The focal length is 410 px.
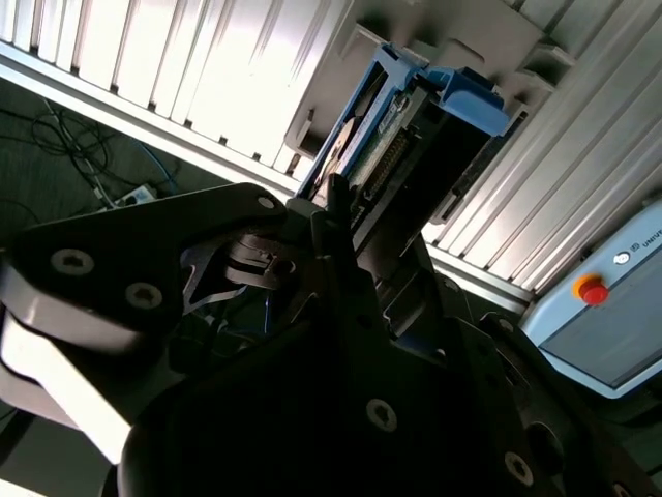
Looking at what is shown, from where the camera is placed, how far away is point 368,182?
13.6cm

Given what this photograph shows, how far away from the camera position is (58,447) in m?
1.012

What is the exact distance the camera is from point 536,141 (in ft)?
1.445

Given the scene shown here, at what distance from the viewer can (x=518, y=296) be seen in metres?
0.549

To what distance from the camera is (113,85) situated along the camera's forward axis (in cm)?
41.9

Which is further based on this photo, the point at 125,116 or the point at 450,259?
the point at 450,259

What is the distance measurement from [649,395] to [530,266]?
1.918m

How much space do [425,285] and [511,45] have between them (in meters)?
0.362

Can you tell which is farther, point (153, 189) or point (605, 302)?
point (153, 189)

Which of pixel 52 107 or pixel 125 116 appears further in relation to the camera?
pixel 52 107

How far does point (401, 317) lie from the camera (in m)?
0.127

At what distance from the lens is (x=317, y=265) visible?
10.1 centimetres

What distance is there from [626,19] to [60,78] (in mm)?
555

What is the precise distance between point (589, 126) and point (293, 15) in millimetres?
328

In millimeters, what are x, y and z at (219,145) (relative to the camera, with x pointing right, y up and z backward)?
(-121, 111, -448)

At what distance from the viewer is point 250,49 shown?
0.399m

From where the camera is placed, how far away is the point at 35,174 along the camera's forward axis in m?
1.351

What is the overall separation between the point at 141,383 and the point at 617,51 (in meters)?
0.500

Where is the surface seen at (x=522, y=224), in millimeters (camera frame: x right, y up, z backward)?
(233, 27, -492)

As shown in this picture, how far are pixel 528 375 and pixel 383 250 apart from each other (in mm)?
55

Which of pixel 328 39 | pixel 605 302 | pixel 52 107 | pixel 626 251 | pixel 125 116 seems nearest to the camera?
pixel 328 39

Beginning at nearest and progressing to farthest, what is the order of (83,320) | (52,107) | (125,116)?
(83,320), (125,116), (52,107)

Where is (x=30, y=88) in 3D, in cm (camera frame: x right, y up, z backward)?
(-30.8, 16.2, -41.6)
